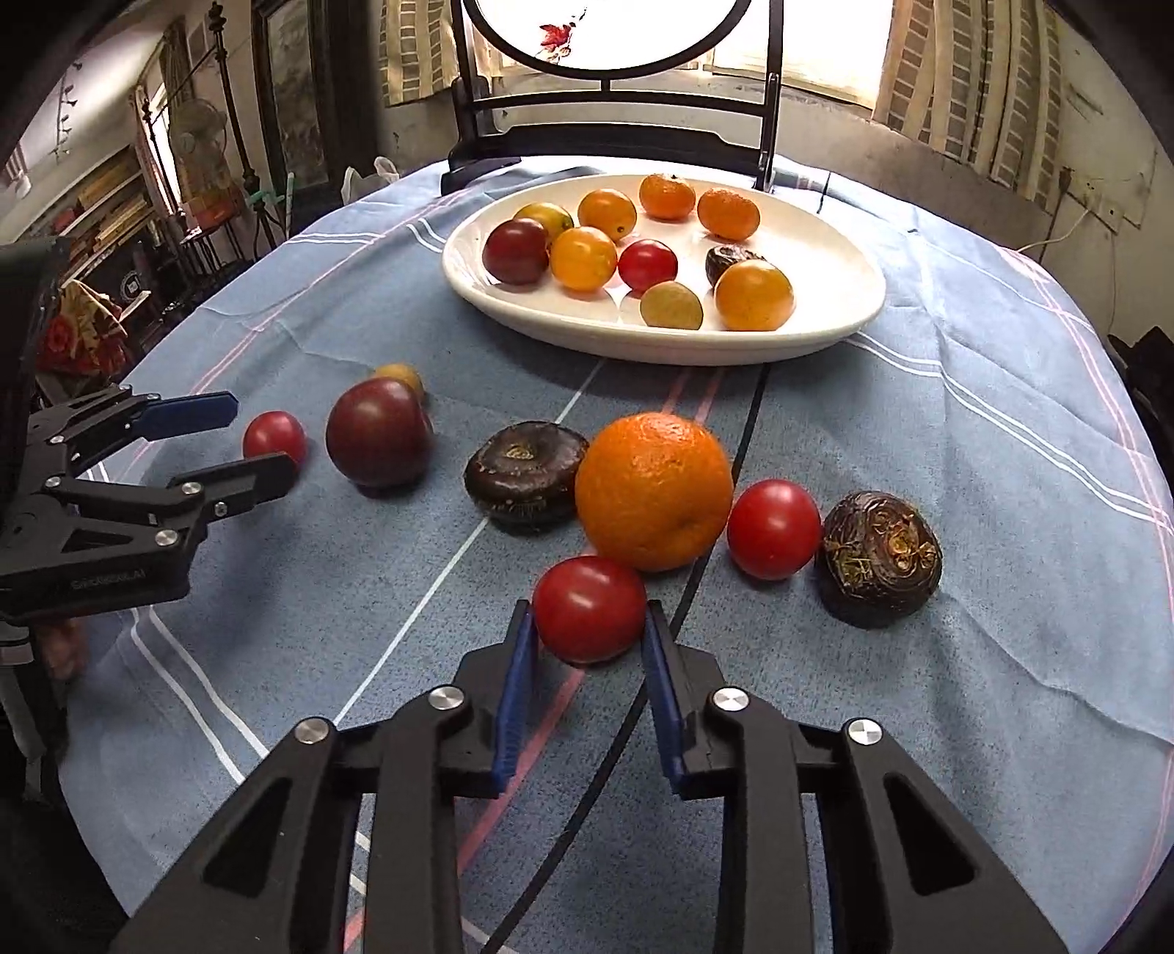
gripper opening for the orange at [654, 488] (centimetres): 4.3
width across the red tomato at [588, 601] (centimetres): 2.9
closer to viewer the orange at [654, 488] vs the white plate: orange
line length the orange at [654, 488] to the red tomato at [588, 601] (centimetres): 3.2
